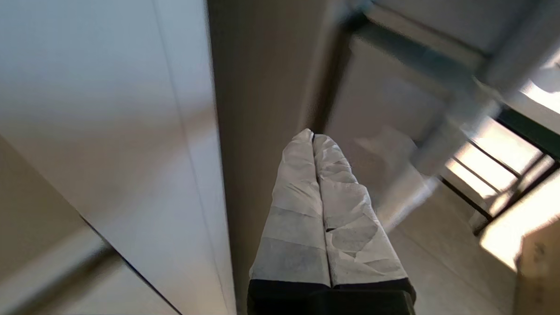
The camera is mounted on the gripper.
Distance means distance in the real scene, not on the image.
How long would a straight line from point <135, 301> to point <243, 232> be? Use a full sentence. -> The Euclidean distance from point <135, 301> to point <243, 232> measures 0.14 metres.
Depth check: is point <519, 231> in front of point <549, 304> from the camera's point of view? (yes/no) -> no
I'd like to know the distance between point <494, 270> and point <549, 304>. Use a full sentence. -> The distance of point <494, 270> from point <549, 304> is about 0.21 metres.
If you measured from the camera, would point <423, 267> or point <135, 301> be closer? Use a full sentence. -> Depth-wise, of point <423, 267> and point <135, 301>, the nearer is point <135, 301>.
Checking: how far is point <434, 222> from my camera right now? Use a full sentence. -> Seen from the camera, point <434, 222> lies at a depth of 1.33 metres.
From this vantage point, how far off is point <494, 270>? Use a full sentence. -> Point <494, 270> is at a depth of 1.23 metres.
